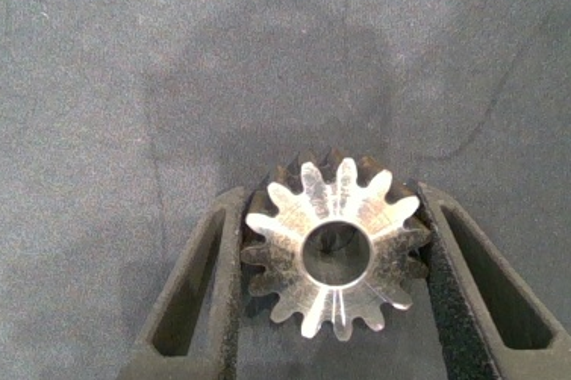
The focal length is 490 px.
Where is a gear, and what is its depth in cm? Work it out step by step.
Position in the image: (321, 276)
Opposite edges: (323, 321), (347, 157)
Apparent span = √((347 - 323)² + (321 - 157)²) = 166 px
Physical span ≈ 3.7 cm
Depth = focal length · physical span / apparent span = 490 · 3.7 / 166 = 10.9 cm
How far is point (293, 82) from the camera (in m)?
0.119
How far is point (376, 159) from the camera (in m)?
0.123
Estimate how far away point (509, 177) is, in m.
0.124
